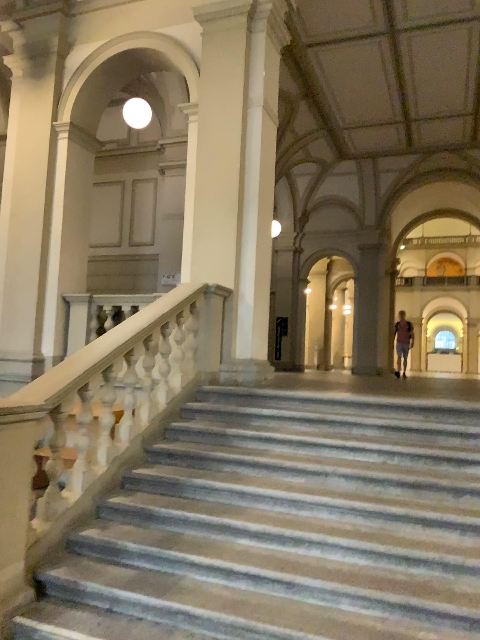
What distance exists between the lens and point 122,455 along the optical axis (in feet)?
13.6

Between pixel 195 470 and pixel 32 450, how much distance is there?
4.38 feet

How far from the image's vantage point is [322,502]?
356 centimetres

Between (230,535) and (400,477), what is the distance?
1253mm

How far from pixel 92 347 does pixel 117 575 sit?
1.53 meters

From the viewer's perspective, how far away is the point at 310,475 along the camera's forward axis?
12.7 ft

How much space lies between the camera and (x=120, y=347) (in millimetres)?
4047

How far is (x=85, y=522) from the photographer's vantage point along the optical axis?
141 inches

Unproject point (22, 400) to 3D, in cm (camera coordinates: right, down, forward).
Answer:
(-122, 46, 298)

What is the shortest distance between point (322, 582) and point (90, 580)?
1339mm

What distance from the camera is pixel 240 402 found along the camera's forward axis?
500cm

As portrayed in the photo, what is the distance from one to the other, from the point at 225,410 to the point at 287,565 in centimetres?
192

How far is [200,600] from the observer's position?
9.51 feet

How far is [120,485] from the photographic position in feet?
12.9

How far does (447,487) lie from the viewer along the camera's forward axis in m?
3.57

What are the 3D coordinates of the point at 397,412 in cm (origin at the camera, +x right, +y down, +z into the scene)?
(132, 79, 451)

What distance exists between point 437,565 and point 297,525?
33.1 inches

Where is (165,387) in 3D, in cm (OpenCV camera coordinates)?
(-68, 62, 478)
